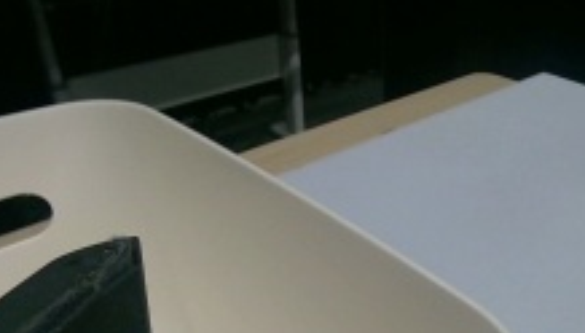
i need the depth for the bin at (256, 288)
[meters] 0.259 m.
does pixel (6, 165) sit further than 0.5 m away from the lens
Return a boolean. False
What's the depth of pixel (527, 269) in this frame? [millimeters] 397 mm.
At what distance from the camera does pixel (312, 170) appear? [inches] 21.6 in.
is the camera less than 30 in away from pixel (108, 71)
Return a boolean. False
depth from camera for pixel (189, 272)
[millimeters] 316 mm.
